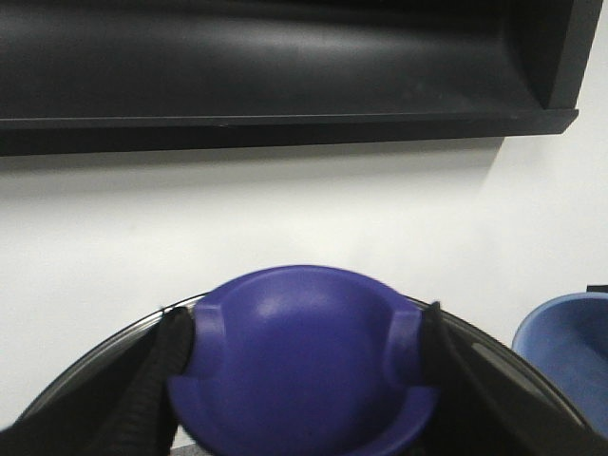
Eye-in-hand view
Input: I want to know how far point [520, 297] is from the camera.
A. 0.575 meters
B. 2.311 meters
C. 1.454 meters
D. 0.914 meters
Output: A
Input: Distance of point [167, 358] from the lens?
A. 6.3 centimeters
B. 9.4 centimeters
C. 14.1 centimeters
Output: B
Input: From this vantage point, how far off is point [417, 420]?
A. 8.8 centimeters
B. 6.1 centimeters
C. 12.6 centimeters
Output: A
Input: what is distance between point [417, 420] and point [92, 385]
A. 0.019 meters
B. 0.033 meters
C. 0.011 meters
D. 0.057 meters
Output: D
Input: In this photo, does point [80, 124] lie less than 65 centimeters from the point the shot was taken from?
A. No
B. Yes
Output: B
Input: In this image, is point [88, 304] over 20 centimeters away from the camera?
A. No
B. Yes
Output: B
